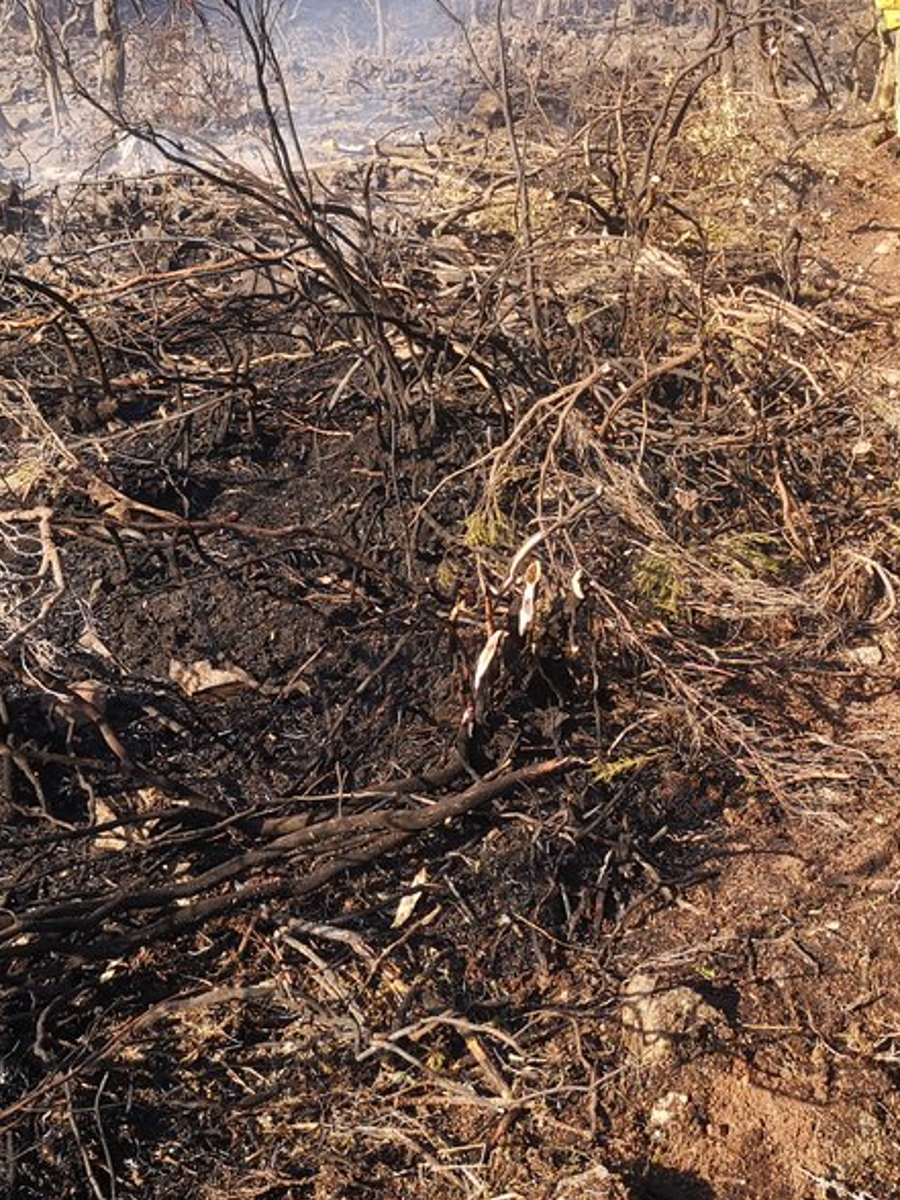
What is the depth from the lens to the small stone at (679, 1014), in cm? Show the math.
Edge pixels: (620, 1019), (726, 1019)
Real size across the view ≈ 23.0 cm
Apparent size = 726 - 620 = 106 px
Focal length ≈ 1160 px
Distance from the camera = focal length * real size / apparent size = 1160 * 23.0 / 106 = 251.7 cm
